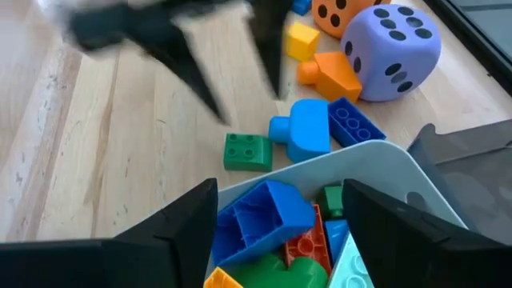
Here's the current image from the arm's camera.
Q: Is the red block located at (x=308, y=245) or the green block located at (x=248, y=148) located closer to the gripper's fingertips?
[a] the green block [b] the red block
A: b
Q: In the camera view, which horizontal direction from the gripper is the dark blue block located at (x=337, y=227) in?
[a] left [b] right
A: b
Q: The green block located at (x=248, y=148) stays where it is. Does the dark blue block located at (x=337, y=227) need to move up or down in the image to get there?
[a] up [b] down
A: a
